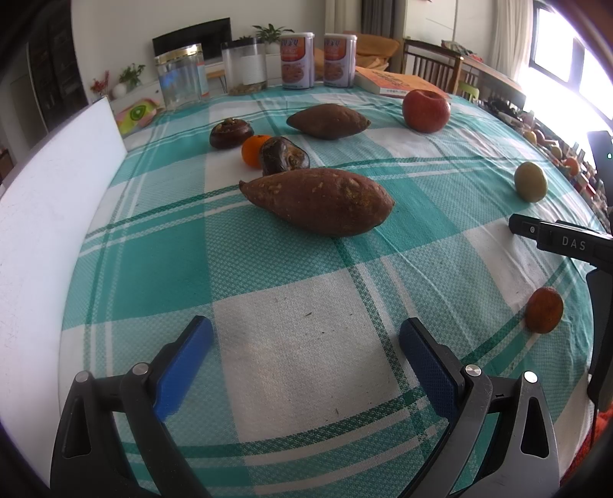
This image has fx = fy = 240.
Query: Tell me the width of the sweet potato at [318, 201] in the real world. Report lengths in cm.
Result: 3.8
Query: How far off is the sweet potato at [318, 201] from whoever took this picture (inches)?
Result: 4.9
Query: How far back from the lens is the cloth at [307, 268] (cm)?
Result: 13.4
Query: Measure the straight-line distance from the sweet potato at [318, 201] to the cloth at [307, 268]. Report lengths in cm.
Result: 3.8
